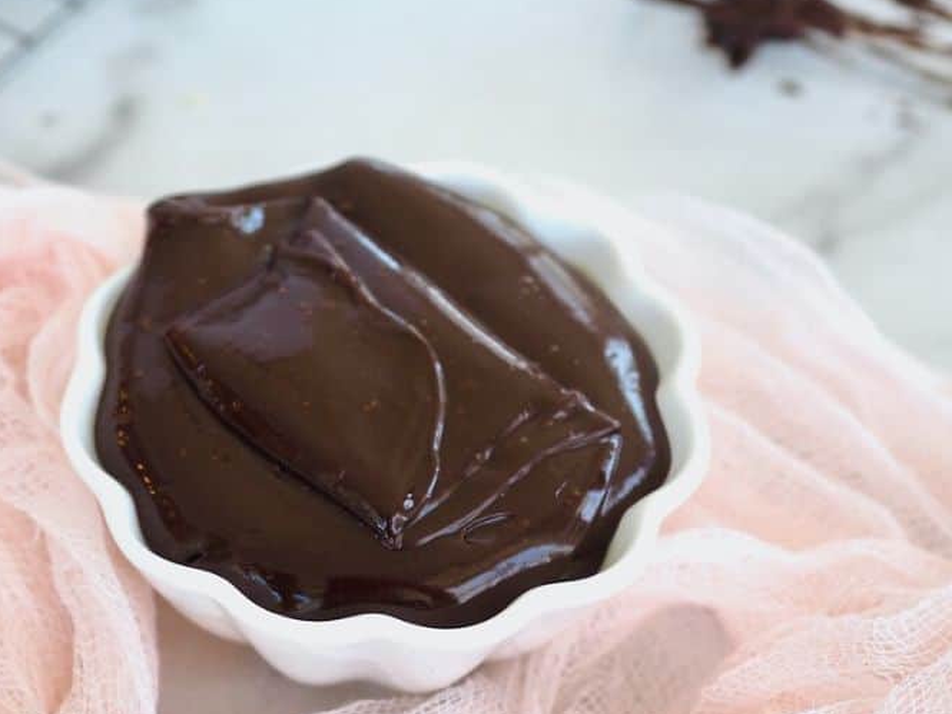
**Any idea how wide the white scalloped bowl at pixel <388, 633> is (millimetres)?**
Maybe 103 mm.

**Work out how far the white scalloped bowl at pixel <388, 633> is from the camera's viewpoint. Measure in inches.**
The depth is 17.8 in.

